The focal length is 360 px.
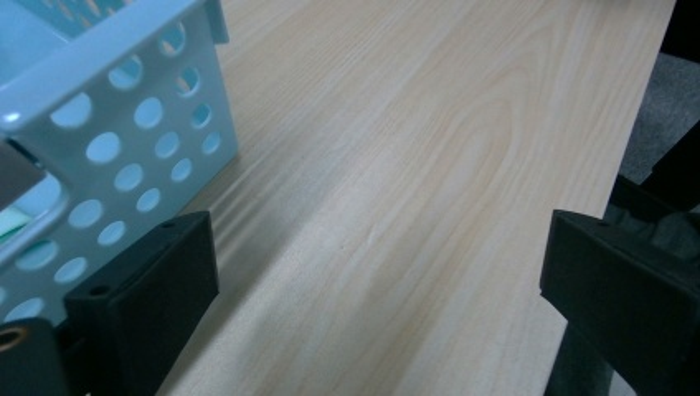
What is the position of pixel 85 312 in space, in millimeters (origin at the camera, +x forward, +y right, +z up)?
(56, -42, -18)

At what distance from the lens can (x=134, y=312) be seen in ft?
0.199

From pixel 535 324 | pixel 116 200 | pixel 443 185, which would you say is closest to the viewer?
pixel 116 200

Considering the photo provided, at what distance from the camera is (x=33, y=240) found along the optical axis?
0.086 m

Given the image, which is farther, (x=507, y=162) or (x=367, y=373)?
(x=507, y=162)

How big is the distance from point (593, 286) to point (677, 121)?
56.75 inches

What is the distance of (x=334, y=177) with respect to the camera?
0.158 meters

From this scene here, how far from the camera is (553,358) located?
0.128 metres

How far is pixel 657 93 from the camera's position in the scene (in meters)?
1.165

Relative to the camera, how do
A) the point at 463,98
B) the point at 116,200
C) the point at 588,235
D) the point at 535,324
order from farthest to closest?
the point at 463,98
the point at 535,324
the point at 116,200
the point at 588,235

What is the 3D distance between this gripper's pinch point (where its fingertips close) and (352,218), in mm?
36

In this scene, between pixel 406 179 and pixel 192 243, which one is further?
pixel 406 179

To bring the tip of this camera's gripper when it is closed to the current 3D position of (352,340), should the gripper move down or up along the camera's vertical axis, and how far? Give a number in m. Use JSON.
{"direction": "down", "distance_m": 0.043}

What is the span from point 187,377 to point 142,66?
0.317 ft

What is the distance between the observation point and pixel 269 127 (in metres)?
0.168

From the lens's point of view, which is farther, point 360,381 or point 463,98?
point 463,98

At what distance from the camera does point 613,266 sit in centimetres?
7.0

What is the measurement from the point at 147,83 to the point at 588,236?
0.111 m

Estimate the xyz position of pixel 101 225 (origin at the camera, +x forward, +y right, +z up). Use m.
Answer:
(0.107, -0.075, -0.008)

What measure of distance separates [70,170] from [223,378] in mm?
78

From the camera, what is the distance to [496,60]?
202 millimetres

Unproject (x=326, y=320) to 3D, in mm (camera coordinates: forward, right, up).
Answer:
(129, -9, -44)

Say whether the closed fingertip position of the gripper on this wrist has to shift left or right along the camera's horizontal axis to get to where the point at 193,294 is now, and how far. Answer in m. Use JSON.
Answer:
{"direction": "left", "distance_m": 0.045}

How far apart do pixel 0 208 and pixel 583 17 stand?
0.965 feet

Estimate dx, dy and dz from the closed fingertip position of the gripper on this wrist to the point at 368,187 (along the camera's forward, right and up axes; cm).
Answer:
(4.3, -0.1, 1.2)

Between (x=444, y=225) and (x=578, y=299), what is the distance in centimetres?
7.2

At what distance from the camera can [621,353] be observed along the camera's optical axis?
2.72 inches
